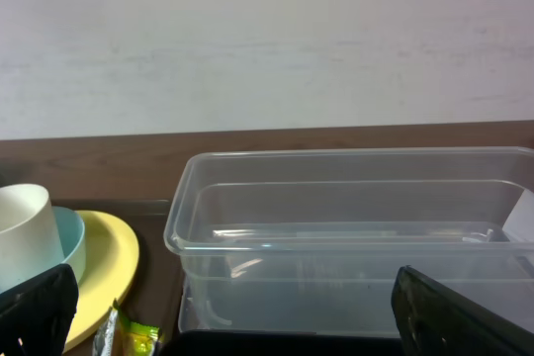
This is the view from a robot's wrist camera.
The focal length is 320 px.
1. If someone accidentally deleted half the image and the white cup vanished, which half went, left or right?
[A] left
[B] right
A
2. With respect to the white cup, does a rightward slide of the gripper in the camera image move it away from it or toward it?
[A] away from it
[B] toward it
A
